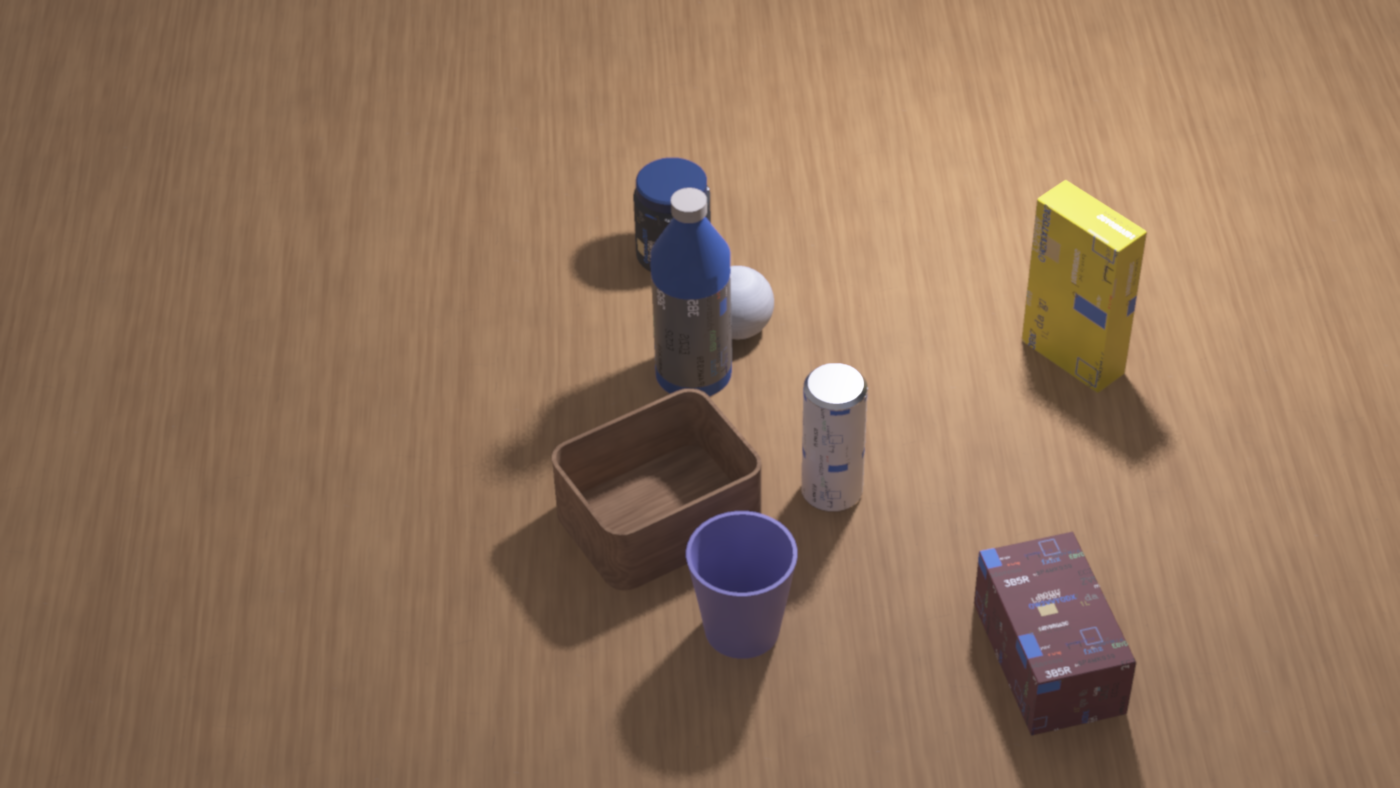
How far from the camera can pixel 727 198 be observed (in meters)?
2.336

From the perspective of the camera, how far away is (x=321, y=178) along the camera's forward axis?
2367 millimetres

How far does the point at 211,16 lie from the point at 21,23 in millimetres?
202

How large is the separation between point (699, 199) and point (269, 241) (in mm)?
500

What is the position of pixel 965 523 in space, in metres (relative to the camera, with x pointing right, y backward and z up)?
(0.226, -2.040, -0.110)

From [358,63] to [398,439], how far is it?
54.3 centimetres

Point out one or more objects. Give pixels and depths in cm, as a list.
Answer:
- bin (652,485): 207.3 cm
- box (1053,633): 187.0 cm

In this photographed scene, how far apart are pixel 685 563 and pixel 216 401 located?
1.531 ft

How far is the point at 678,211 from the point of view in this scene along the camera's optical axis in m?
2.016

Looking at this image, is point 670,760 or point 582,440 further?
point 582,440

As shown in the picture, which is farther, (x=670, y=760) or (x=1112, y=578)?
(x=1112, y=578)

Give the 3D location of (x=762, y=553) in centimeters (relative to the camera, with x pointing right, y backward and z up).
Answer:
(5.1, -194.4, -12.9)

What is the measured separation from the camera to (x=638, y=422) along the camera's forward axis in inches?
80.67

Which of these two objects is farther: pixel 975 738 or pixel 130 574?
pixel 130 574

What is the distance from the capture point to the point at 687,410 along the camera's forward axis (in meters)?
2.072

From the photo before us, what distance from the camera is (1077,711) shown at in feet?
6.159

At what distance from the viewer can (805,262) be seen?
2270 millimetres

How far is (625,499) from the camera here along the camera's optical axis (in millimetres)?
2062
